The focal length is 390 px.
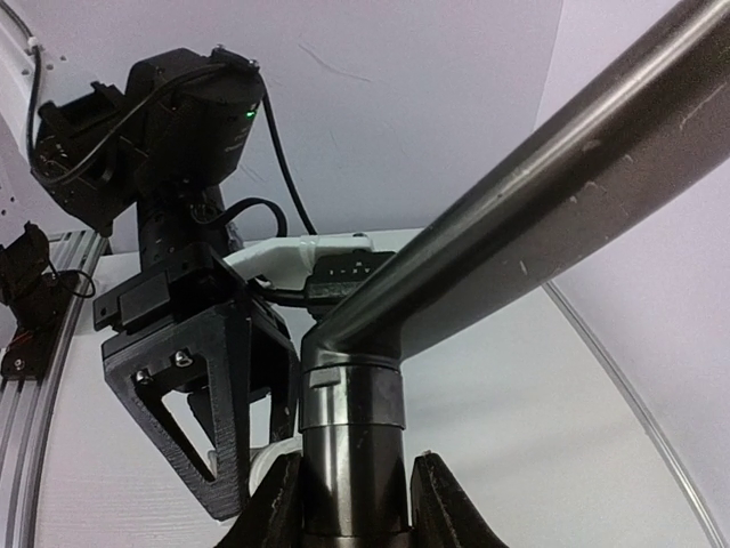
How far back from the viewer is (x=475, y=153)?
659mm

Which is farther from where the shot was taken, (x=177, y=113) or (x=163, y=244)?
(x=163, y=244)

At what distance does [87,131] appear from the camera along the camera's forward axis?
0.622 ft

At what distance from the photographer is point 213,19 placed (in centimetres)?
41.7

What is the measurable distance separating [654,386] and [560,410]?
169 millimetres

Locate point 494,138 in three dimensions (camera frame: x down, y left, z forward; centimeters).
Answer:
(-24.3, -24.6, 64.8)

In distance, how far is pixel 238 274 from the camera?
0.177 m

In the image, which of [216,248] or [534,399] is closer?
[216,248]

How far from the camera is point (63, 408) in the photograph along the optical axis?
349 mm

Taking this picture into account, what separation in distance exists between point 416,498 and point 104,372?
137 millimetres

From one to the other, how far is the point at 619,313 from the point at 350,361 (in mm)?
559

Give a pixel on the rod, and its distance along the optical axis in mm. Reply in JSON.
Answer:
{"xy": [536, 217], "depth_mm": 57}

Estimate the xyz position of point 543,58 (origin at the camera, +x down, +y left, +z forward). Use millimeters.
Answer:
(-371, -321, 555)

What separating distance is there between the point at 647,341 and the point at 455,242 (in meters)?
0.545

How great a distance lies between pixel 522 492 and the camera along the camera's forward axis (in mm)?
332

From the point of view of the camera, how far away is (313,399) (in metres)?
0.091

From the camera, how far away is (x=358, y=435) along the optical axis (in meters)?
0.084

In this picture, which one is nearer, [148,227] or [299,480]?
[299,480]
